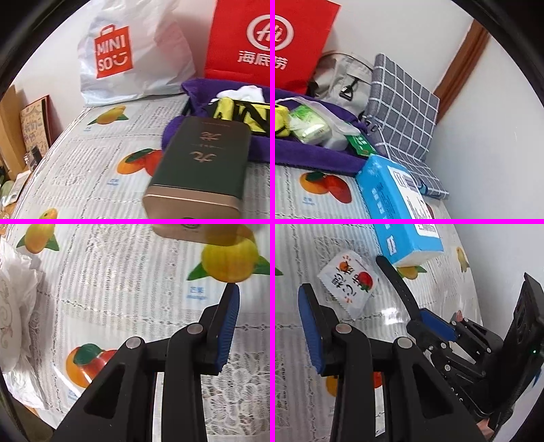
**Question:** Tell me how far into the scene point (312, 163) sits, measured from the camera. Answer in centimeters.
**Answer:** 27.1 cm

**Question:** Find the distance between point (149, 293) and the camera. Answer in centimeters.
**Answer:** 15.4 cm

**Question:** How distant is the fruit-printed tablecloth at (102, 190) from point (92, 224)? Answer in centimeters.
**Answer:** 4.7 cm

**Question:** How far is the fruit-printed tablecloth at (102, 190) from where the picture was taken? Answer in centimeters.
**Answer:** 18.5 cm

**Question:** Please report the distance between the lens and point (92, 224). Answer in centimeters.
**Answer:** 16.4 cm

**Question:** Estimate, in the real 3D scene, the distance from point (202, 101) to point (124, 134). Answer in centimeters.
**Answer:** 14.4 cm

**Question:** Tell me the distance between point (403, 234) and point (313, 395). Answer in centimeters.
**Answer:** 19.9 cm

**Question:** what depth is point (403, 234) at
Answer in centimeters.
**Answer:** 21.1 cm

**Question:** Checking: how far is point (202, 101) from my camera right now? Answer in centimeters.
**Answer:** 29.4 cm

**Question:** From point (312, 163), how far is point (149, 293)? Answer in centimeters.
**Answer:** 25.1 cm

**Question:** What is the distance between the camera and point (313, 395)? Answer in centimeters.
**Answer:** 14.5 cm

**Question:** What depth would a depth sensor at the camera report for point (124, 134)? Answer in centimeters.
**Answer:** 23.5 cm

